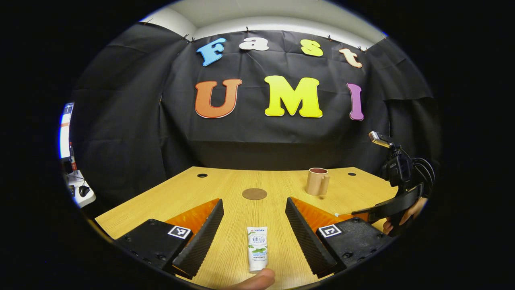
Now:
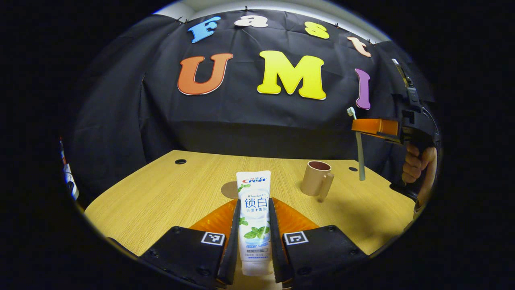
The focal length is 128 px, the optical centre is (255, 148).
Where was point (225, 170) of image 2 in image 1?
[242, 181]
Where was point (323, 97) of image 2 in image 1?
[320, 115]
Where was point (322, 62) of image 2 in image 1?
[317, 82]
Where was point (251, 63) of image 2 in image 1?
[258, 88]
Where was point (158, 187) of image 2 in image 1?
[187, 194]
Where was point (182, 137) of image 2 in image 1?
[202, 155]
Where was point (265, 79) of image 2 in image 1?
[271, 103]
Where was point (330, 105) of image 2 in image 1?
[327, 121]
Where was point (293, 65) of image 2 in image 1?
[293, 88]
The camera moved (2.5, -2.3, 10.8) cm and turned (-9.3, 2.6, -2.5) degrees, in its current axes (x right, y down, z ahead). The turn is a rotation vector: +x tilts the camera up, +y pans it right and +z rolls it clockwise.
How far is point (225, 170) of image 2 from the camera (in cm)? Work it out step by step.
Match in image 1: (242, 181)
Lens distortion: too large to triangulate
Depth: about 46.6 cm
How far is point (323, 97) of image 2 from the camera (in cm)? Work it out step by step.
Match in image 1: (320, 115)
Lens distortion: too large to triangulate
Depth: about 53.3 cm
